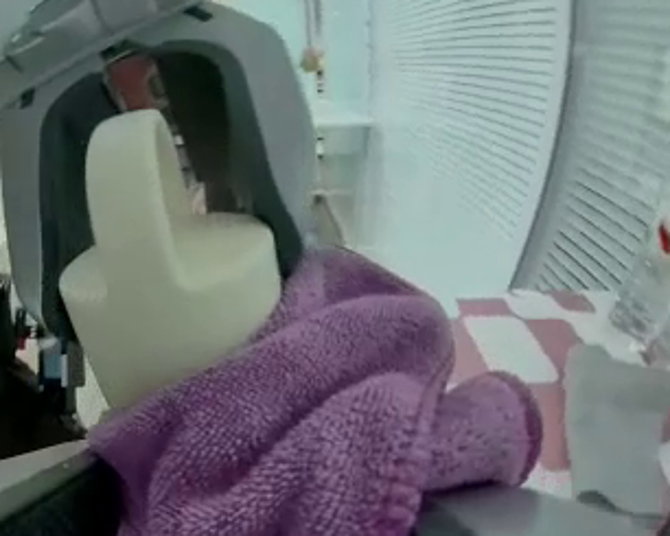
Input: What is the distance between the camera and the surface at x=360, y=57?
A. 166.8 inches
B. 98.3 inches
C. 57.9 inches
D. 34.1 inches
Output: C.
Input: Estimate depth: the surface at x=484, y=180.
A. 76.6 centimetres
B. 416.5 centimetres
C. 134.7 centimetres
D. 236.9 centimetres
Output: A.
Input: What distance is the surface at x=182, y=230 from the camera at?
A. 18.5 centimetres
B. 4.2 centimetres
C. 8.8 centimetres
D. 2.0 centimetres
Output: C.
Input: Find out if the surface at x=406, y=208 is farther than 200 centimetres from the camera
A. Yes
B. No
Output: B.
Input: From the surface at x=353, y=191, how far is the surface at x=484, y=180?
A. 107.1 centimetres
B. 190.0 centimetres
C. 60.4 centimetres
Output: A.
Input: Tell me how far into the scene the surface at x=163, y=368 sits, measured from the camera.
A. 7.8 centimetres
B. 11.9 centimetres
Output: A.
